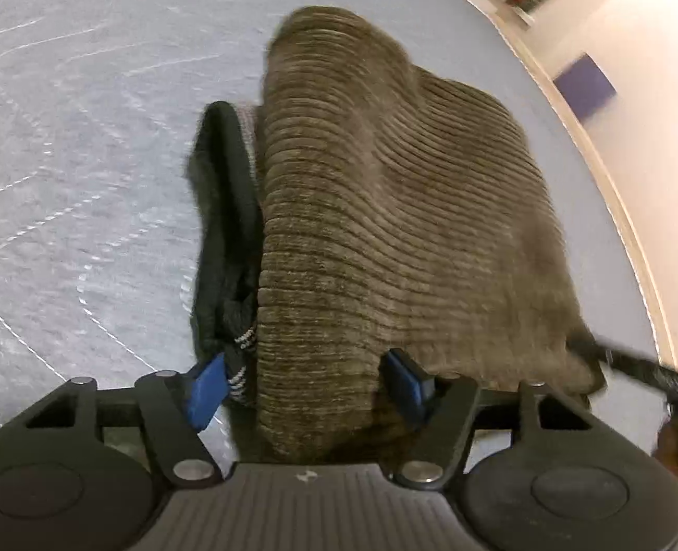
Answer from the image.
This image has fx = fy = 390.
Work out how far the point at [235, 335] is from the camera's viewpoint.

Close to 13.1cm.

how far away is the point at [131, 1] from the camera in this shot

22.5cm, roughly.

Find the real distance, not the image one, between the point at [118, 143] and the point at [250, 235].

About 11.1cm, straight-line.

